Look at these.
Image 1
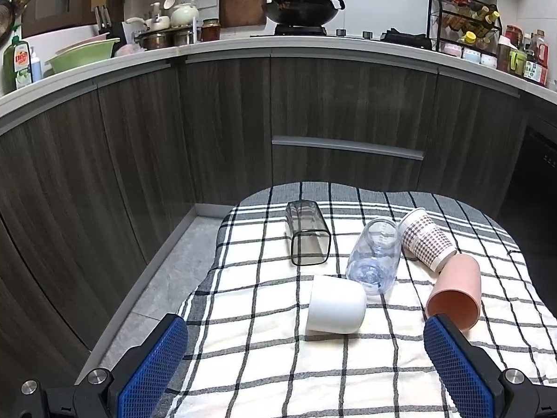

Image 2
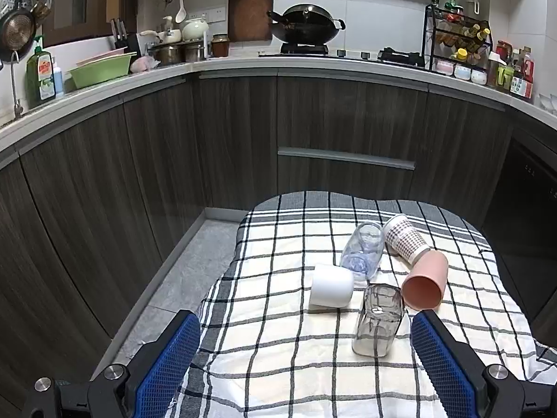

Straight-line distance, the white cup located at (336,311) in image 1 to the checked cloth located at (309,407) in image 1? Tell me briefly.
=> I get 111 mm.
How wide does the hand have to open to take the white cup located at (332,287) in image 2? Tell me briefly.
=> Something like 63 mm.
